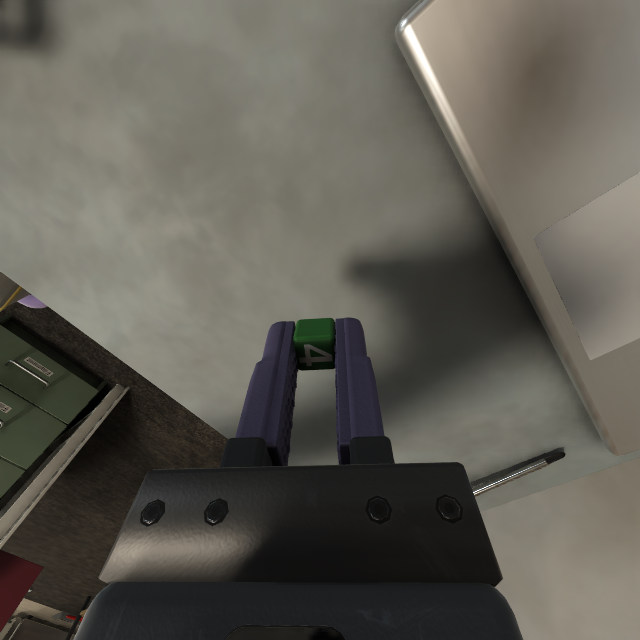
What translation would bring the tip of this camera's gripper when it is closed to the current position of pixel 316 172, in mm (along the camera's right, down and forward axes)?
(0, -83, 32)

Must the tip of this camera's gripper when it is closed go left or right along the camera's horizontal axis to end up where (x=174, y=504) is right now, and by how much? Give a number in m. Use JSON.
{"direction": "left", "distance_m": 0.028}

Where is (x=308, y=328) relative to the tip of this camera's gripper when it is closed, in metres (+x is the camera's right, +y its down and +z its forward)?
(-0.003, -0.003, -0.010)

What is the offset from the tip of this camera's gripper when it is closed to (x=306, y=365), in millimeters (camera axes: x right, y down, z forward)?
(-4, 11, -10)

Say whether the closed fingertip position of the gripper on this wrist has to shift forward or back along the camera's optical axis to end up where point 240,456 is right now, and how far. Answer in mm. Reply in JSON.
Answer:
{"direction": "back", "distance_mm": 53}

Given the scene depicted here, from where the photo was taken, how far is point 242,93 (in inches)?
5.74

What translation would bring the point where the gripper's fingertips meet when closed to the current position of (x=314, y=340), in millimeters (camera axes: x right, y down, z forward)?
(-1, 1, -15)

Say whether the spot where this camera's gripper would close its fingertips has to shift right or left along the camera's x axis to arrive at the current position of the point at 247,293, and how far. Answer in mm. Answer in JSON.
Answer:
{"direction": "left", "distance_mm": 45}

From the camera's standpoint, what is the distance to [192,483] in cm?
6.6

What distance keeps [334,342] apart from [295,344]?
0.048 feet

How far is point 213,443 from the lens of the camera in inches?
61.50

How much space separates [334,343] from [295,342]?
0.015 meters

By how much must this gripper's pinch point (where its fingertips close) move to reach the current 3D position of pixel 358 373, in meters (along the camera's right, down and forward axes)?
(0.014, 0.011, -0.032)

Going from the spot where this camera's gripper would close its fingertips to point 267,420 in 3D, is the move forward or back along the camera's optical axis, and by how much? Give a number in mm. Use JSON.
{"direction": "back", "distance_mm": 42}

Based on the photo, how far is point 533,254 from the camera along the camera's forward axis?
0.539 feet

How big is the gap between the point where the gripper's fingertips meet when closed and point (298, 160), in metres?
0.093

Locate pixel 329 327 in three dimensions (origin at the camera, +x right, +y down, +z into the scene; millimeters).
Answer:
(4, 3, 119)

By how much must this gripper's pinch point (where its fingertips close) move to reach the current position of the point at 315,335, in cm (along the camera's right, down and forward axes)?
(0.0, 0.0, -1.5)

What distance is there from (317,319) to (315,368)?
0.064 feet

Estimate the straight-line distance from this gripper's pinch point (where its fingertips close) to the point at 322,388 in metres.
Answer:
0.116
